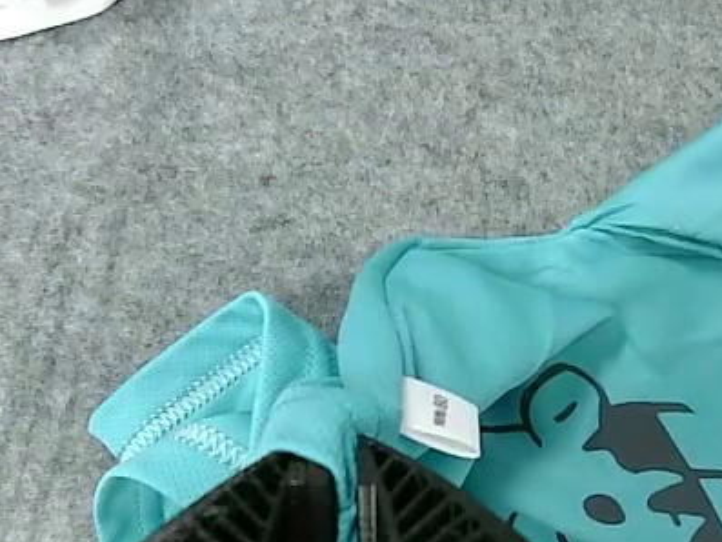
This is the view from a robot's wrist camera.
1. Find the depth of the point at (504, 193).
A: 30 centimetres B: 15 centimetres
A
2. What distance separates the point at (488, 48) from the camera?
A: 9 centimetres B: 17 centimetres C: 31 centimetres D: 57 centimetres
C
3. Along the viewing direction, how far away is the point at (91, 191)?
A: 28 centimetres B: 50 centimetres
A
4. Could you estimate how far the point at (519, 75) is from the camera?
A: 52 centimetres B: 89 centimetres C: 18 centimetres D: 31 centimetres
D
5. What is the true 3D distance from the point at (211, 539) to the point at (519, 75)?
A: 24 centimetres B: 39 centimetres C: 15 centimetres D: 9 centimetres
A
6. Camera distance of the point at (211, 539)?
A: 5 centimetres B: 15 centimetres C: 10 centimetres D: 7 centimetres
C
7. Guess how far the point at (410, 33) is from the lens.
A: 59 centimetres B: 113 centimetres C: 31 centimetres
C
8. Find out if the point at (219, 295) is farther than 60 centimetres from the camera
A: No B: Yes
A
